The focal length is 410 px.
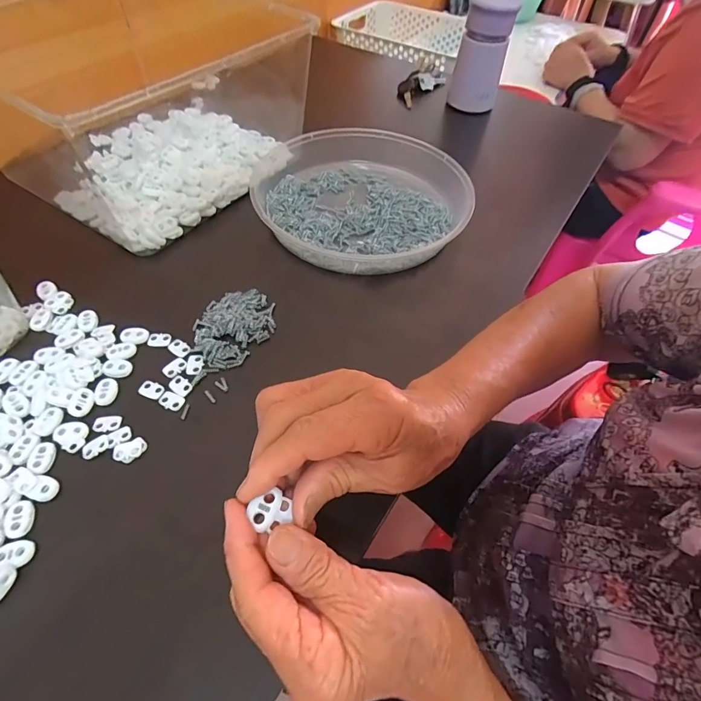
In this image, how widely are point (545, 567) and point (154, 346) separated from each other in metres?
0.350

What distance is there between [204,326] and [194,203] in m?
0.163

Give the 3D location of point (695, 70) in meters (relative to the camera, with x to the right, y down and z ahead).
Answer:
(0.586, -0.475, 0.691)

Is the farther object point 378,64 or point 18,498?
point 378,64

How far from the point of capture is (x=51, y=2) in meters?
0.475

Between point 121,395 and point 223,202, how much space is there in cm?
24.8

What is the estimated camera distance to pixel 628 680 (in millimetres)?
208

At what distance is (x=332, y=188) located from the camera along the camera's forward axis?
49.1 cm

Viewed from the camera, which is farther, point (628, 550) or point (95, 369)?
point (95, 369)

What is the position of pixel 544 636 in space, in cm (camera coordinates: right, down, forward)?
(13.2, 19.5, 27.7)

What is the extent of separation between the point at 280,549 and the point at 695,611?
20.0cm

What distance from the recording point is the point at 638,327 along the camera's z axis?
278 millimetres

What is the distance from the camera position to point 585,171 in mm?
721

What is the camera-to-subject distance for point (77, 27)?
20.01 inches

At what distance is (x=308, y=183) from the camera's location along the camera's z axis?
0.490 meters

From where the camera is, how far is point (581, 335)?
300 mm

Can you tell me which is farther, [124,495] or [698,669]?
[124,495]

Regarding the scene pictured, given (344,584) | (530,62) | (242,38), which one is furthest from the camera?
(530,62)

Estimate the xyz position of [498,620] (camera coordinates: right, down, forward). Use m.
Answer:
(0.114, 0.208, 0.314)

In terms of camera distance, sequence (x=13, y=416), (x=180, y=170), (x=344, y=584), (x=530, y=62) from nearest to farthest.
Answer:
(x=344, y=584), (x=13, y=416), (x=180, y=170), (x=530, y=62)

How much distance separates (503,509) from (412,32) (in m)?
1.103

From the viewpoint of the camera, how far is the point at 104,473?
0.281m

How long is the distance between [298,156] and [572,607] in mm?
521
